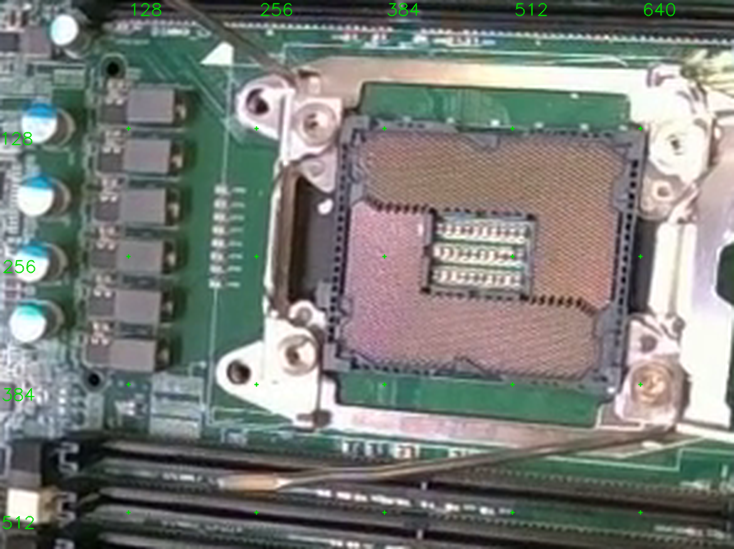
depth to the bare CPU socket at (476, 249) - 0.20 meters.
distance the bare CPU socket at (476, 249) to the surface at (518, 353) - 0.02 meters.
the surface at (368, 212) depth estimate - 0.20 meters.
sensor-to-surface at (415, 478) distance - 0.20 meters.
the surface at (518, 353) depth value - 0.20 meters.
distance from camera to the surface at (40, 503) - 0.19 meters.
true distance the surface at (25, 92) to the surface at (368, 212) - 0.08 meters.
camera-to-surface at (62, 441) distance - 0.20 meters.
